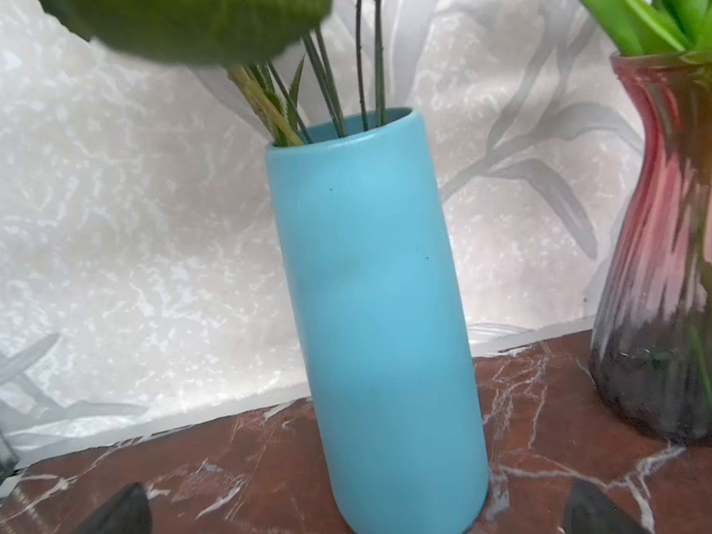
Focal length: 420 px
The Euclidean distance from pixel (441, 105) to the blue vase @ (376, 334) measures 22.2 cm.
Along the camera's viewing axis, the blue vase @ (376, 334) is 19.0 cm out.
Pixel (27, 301) has a depth from the camera of 35.9 cm.
A string stretched from pixel (27, 301) to pixel (623, 444) would measure 47.2 cm.
The estimated depth of pixel (313, 276) from the camera is 18.6 cm.
Pixel (441, 105) has a depth from the camera of 34.1 cm.
